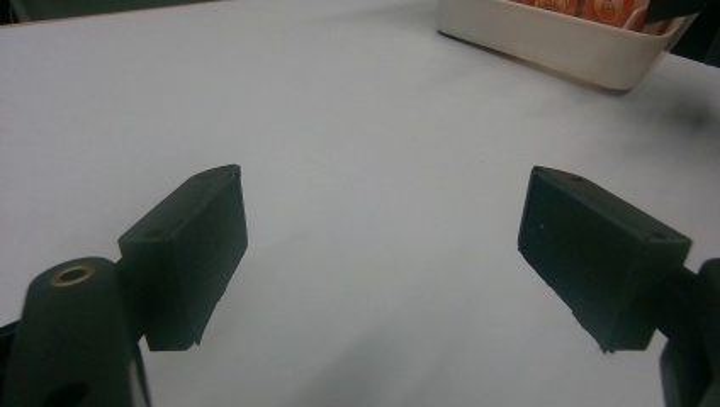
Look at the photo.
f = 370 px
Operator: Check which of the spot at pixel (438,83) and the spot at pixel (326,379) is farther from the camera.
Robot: spot at pixel (438,83)
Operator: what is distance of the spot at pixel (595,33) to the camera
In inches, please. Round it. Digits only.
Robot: 12
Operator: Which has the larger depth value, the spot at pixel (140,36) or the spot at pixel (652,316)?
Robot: spot at pixel (140,36)
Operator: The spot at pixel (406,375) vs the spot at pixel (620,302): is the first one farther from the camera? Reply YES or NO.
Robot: YES
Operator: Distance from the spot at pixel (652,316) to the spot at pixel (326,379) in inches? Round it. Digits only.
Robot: 4
